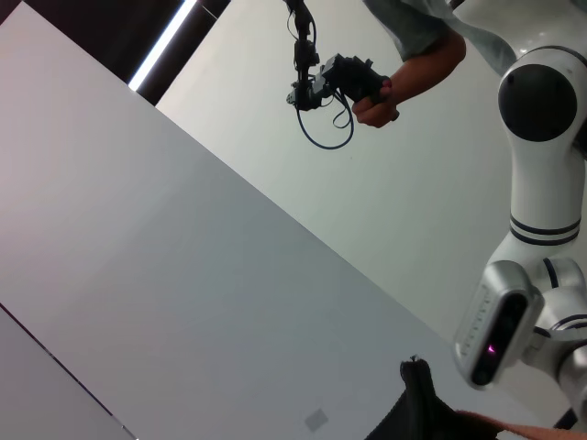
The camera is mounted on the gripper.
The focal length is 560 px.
Question: How much distance separates the camera from the surface at column 105, row 311? Measure in feet. Leave out the unit.
Answer: 2.9

Question: How much distance separates the camera from the surface at column 393, row 227? Measure in feet. Leave out the unit.
Answer: 6.8

Question: How much distance separates the camera from the surface at column 249, row 68? Measure in feet. Leave out the unit.
Answer: 7.6

Question: How much distance separates the camera from the surface at column 46, row 247? Measure in feet. Leave out the unit.
Answer: 3.0

Question: How much distance separates the camera from the surface at column 241, row 144? Measure in feet. Leave out the unit.
Answer: 7.4

